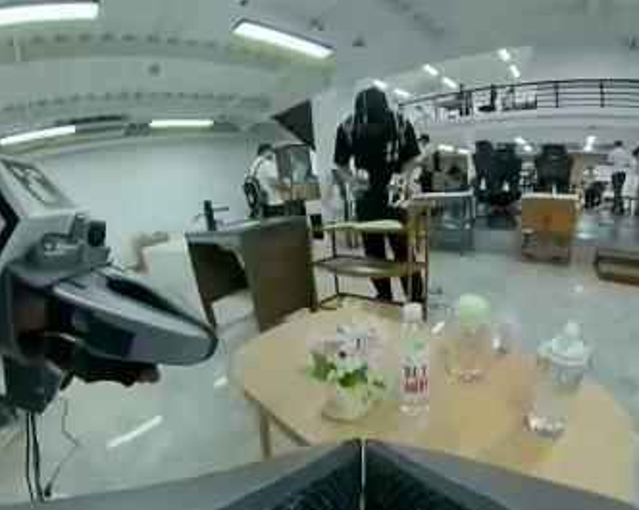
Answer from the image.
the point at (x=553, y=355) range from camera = 0.35 m
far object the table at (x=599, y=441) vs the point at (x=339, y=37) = the point at (x=339, y=37)
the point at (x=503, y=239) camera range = 3.17 m
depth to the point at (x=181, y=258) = 2.68 m
